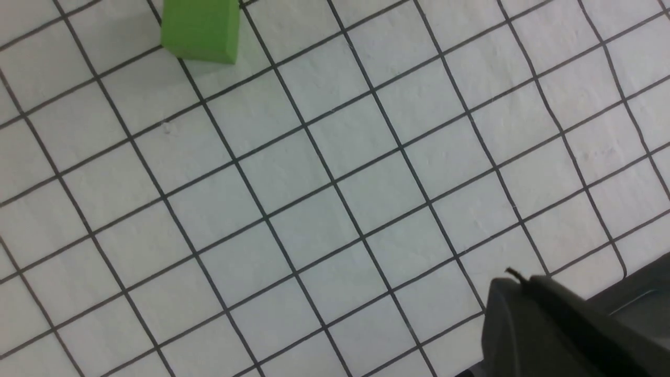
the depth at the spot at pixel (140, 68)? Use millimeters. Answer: 282
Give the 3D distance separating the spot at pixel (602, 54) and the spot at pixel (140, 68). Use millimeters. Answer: 290
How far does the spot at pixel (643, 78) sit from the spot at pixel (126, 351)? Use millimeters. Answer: 369
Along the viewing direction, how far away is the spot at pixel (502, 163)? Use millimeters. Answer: 302
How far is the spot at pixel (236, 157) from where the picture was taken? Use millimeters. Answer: 289
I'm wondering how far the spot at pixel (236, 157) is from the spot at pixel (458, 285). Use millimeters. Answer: 161
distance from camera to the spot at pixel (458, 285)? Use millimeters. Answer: 301
